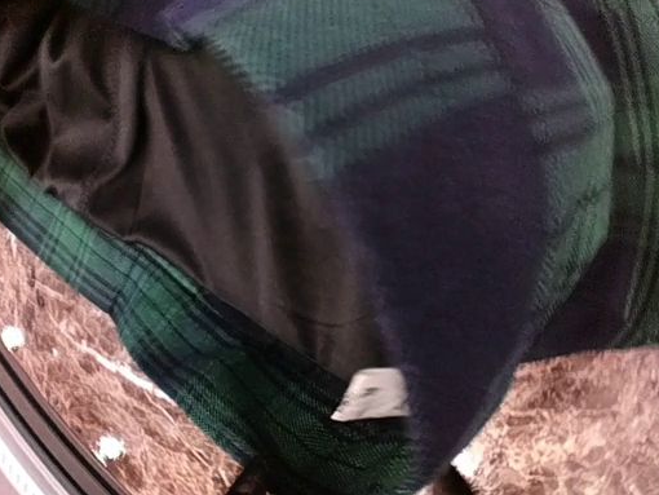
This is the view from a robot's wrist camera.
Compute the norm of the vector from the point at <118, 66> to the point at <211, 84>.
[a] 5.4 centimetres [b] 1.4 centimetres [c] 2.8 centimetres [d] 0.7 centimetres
[a]

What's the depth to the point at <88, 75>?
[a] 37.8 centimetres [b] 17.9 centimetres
[b]

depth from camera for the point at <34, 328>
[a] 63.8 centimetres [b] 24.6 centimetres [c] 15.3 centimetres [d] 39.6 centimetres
[b]

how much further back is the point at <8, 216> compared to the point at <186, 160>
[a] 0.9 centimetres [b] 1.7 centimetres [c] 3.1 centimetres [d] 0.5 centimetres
[c]

